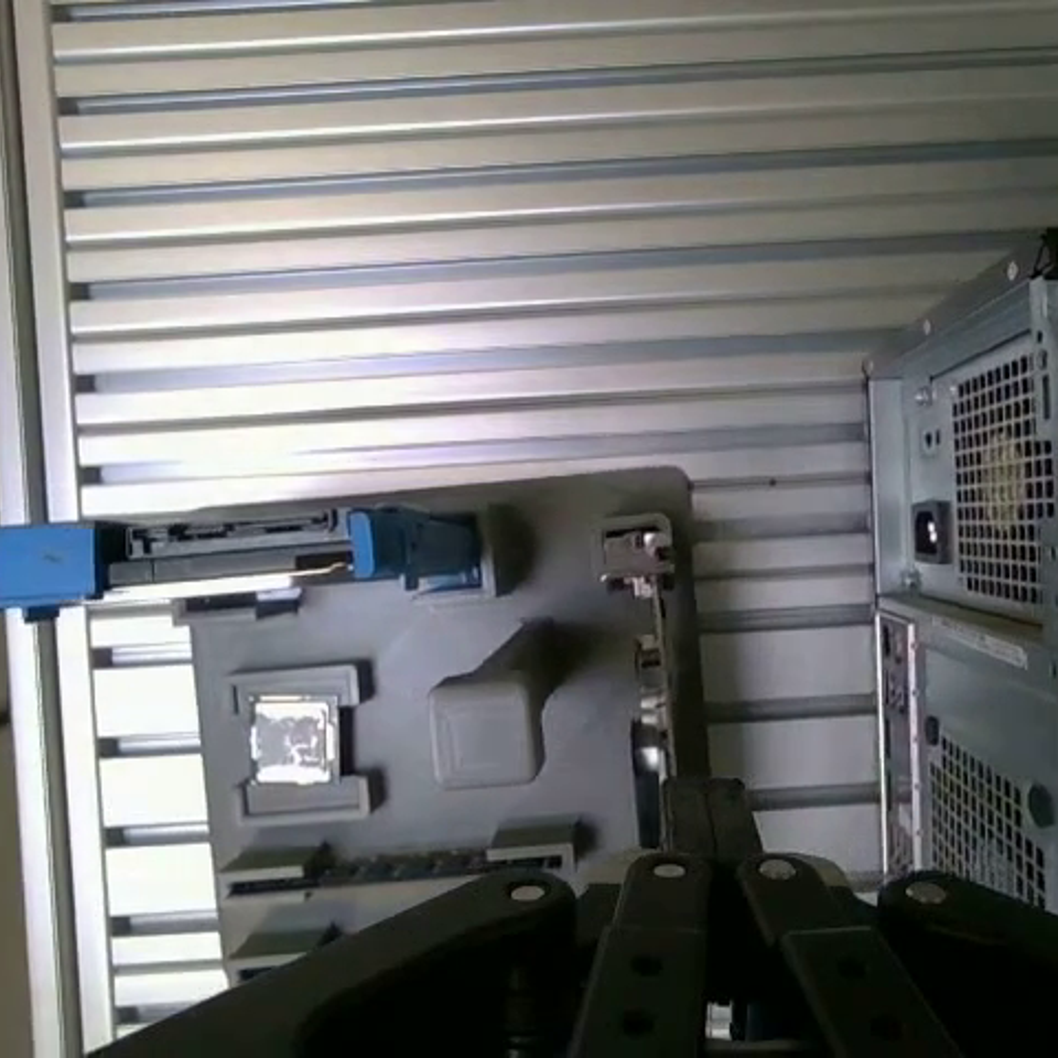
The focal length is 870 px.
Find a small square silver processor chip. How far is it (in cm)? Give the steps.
Position in the image: (292, 728)
Opposite edges: (252, 739), (338, 739)
Span in the image = 338 - 252 = 86 px
True span: about 3.6 cm
Distance = focal length * true span / span in the image = 870 * 3.6 / 86 = 36.4 cm
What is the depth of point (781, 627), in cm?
37.8
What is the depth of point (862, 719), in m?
0.38
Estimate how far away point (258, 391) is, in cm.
37.5
